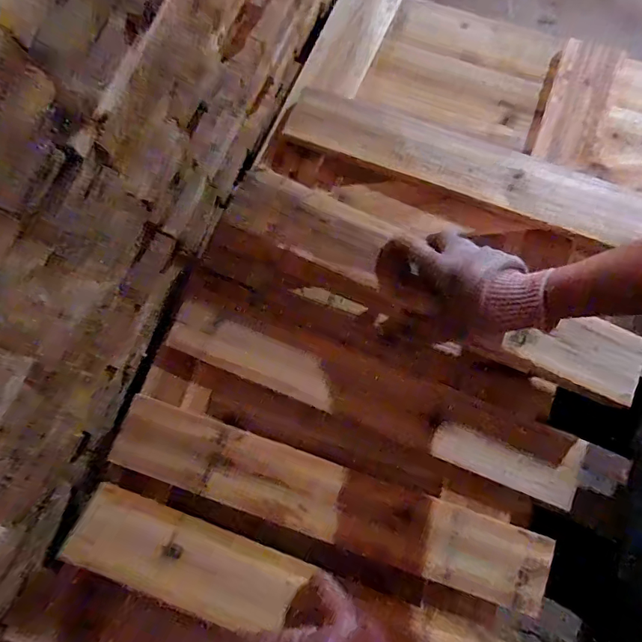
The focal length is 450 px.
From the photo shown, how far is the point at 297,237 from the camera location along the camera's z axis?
534mm

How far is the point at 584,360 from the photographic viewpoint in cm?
50.8

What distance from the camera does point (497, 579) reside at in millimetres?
508

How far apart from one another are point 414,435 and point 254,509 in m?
0.21

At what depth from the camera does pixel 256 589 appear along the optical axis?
0.48 metres

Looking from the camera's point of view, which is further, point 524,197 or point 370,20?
point 370,20

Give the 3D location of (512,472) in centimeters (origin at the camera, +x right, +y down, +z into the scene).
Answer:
(22.9, 18.1, 53.6)

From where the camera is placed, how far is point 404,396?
56.1 centimetres

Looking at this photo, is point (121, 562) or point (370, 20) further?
point (370, 20)

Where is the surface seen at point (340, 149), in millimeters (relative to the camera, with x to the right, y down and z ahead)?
(27, -230, 601)

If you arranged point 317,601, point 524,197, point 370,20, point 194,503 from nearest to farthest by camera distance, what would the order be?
1. point 317,601
2. point 194,503
3. point 524,197
4. point 370,20

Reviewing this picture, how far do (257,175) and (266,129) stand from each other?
4.80 inches

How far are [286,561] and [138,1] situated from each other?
0.54 meters

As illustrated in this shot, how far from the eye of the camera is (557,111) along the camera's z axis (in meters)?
0.64

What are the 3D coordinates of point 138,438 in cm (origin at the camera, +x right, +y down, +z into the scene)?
(-22.3, 14.4, 54.9)

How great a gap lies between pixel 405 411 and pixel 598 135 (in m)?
0.47

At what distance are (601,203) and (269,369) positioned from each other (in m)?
0.47

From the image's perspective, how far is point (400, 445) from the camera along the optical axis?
1.808 ft

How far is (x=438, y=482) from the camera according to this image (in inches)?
21.37

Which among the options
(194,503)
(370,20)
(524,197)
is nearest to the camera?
(194,503)

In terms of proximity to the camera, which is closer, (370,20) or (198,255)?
(198,255)

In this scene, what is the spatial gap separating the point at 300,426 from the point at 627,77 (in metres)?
0.69

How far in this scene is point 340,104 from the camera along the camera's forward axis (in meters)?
0.62
